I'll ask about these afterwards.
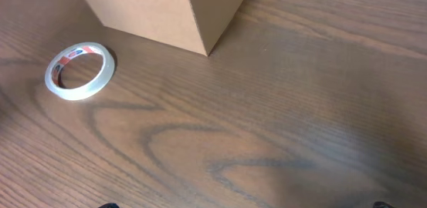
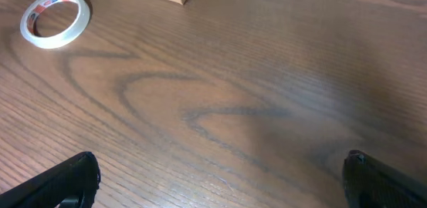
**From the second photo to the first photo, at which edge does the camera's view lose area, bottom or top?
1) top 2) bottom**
2) bottom

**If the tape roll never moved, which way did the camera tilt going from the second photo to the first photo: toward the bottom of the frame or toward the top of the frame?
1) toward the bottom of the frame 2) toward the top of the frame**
2) toward the top of the frame

